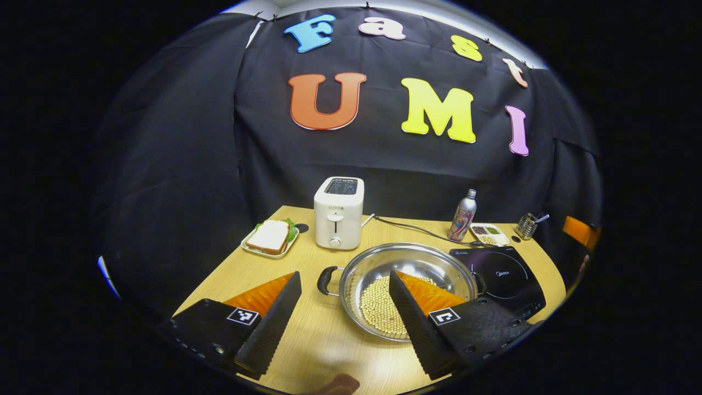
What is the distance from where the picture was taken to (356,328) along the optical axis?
0.738ft

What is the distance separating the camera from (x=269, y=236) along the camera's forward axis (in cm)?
41.0

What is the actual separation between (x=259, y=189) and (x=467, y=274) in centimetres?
79.1

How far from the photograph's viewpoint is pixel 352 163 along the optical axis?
669 millimetres

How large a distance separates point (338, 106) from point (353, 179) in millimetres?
344

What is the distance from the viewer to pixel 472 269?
0.985ft

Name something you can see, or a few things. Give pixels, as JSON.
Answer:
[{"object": "induction cooktop", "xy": [502, 276]}]

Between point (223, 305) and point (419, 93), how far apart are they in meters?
0.82

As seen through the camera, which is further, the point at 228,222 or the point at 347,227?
the point at 228,222

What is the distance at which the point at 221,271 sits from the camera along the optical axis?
0.988 feet

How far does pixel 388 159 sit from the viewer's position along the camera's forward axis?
25.92 inches

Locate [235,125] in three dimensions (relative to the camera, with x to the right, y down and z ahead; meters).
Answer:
(-0.507, -0.376, 0.591)

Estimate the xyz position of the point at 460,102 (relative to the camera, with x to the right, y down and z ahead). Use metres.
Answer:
(0.486, -0.487, 0.536)

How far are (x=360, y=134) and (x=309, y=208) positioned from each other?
40.3cm

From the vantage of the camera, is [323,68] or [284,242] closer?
[284,242]

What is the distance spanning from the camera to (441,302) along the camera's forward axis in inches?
3.25

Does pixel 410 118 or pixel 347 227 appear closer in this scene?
pixel 347 227

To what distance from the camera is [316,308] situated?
0.871 ft
